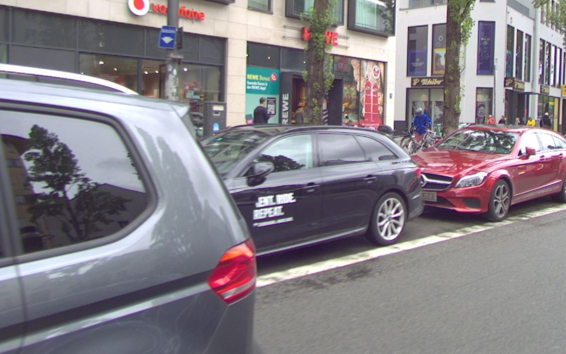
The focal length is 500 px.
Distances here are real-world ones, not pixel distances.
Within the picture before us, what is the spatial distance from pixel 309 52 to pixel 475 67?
2372cm

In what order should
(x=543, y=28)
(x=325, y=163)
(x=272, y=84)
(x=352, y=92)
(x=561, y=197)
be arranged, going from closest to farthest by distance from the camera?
(x=325, y=163)
(x=561, y=197)
(x=272, y=84)
(x=352, y=92)
(x=543, y=28)

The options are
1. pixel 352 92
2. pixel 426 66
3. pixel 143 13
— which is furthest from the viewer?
pixel 426 66

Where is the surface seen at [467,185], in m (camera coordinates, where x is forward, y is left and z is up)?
(7.28, -2.72, -0.11)

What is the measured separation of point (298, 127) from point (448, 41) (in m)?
12.3

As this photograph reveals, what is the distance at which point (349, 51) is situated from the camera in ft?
72.5

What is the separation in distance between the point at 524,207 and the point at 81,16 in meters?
12.8

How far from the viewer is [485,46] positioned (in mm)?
31977

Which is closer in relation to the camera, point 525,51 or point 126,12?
point 126,12

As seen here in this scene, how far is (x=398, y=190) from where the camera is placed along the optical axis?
6.47m

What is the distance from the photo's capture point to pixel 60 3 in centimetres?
1403

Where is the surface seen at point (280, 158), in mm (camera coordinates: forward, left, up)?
(6084, 22, 220)

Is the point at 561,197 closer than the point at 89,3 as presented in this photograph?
Yes

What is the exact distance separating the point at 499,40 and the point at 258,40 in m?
20.5

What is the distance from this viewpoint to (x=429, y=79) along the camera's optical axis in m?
34.0

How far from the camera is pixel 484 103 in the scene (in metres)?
33.1

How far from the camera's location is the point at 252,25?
1847cm

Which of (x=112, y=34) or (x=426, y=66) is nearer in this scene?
(x=112, y=34)

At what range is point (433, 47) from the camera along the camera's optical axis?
33719 millimetres

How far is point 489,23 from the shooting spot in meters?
31.7

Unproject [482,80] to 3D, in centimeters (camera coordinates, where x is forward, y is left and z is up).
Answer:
(3210, -1328, 615)

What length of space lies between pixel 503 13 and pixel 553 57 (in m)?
11.7

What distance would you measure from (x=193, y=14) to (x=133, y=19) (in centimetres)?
213
